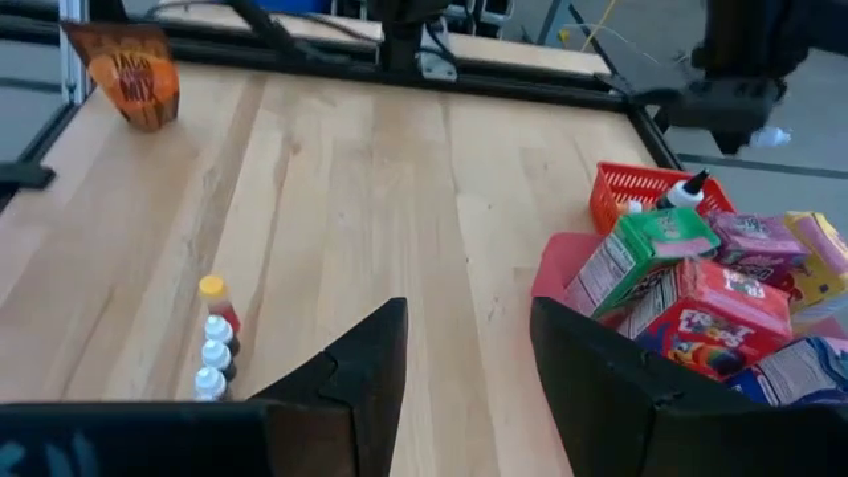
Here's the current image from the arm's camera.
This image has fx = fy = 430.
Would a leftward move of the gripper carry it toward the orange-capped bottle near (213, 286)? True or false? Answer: True.
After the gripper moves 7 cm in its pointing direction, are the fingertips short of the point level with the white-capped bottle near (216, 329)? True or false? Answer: True.
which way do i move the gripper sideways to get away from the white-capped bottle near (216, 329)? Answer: right
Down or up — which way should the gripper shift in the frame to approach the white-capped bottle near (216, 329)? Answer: down
